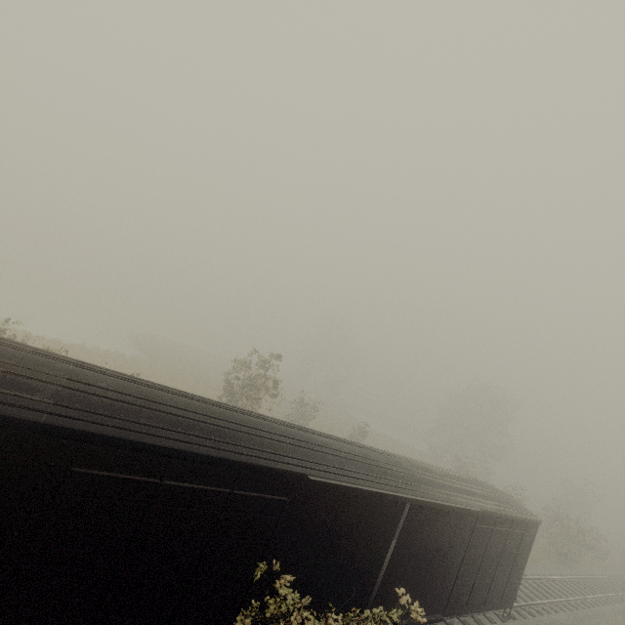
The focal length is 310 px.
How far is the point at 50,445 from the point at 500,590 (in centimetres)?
1620

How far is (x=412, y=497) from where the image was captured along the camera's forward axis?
8500 mm

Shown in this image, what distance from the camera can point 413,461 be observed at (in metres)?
12.3

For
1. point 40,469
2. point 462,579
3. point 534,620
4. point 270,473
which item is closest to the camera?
point 40,469

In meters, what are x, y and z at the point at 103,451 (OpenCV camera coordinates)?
(-3.19, 2.12, 4.76)

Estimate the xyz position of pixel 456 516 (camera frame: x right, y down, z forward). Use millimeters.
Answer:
(4595, 6495, 9969)

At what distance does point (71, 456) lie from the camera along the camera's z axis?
15.0 feet

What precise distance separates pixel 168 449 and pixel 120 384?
2.00m

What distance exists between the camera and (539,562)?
78.3 ft

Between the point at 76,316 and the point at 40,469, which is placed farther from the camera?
the point at 76,316

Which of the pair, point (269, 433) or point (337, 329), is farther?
point (337, 329)

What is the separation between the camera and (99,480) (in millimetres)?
4777

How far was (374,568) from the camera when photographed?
8211 millimetres

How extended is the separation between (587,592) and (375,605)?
82.0ft

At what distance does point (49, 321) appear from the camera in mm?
32375

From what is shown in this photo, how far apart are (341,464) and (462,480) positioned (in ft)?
25.1

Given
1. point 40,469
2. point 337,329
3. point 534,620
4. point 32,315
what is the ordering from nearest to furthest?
point 40,469 → point 534,620 → point 32,315 → point 337,329

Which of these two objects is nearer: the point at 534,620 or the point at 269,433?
the point at 269,433

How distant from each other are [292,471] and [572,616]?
22.9 m
